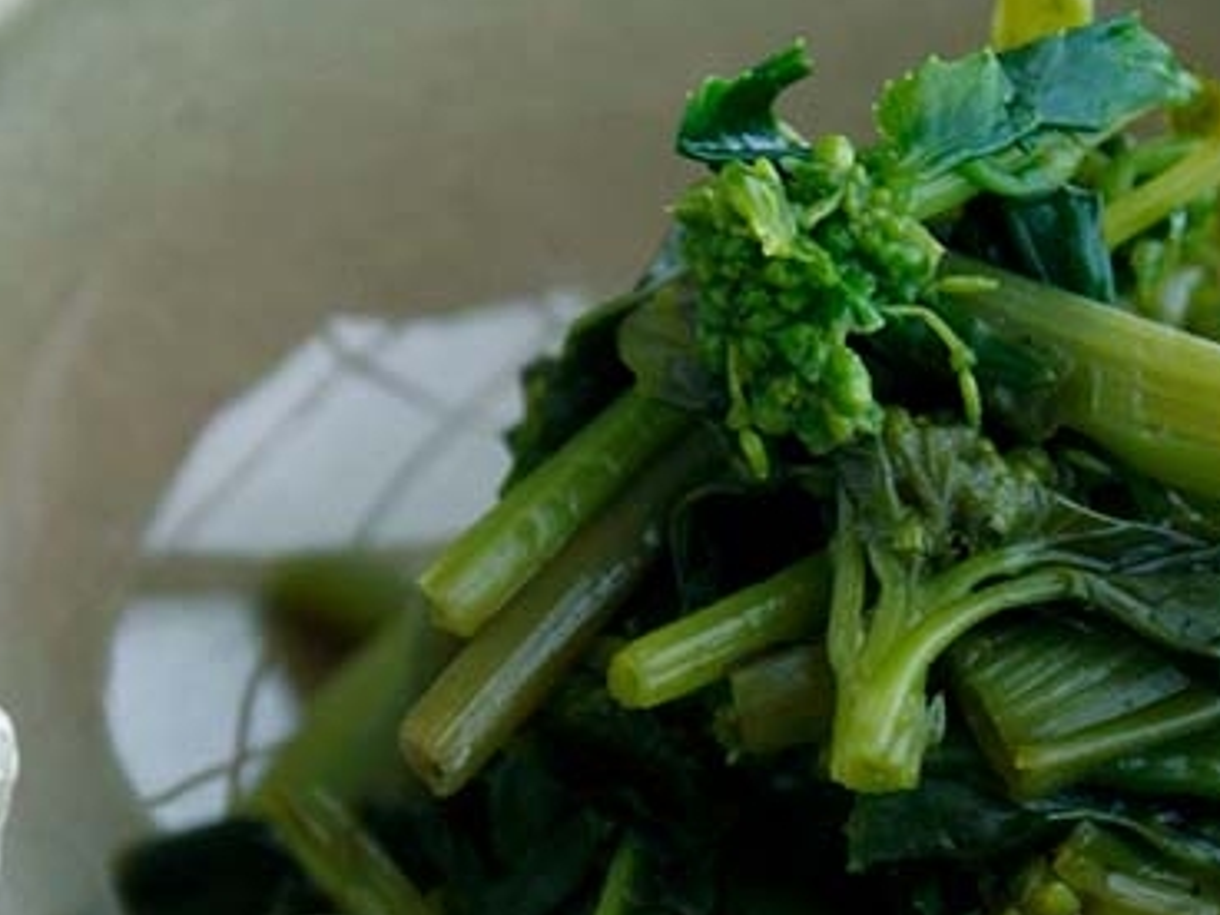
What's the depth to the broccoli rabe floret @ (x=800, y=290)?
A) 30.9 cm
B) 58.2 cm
A) 30.9 cm
